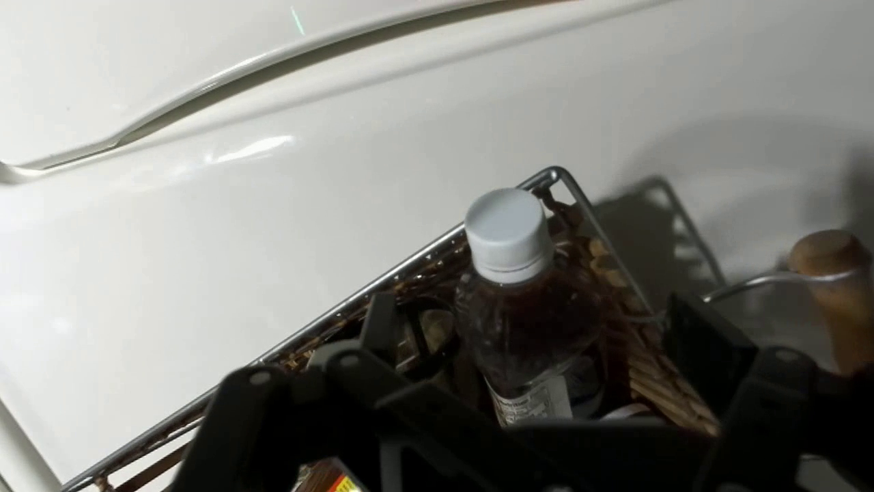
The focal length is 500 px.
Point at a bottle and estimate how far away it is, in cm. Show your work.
Location: (529, 301)
Edge pixels: (456, 311), (603, 298)
Size in the image = sqrt((603 - 456)**2 + (311 - 298)**2) = 148 px
Real size ~ 6.1 cm
Depth = focal length * real size / size in the image = 500 * 6.1 / 148 = 20.6 cm
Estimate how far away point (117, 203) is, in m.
0.339
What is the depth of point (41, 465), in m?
0.417
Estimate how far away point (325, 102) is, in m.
0.311
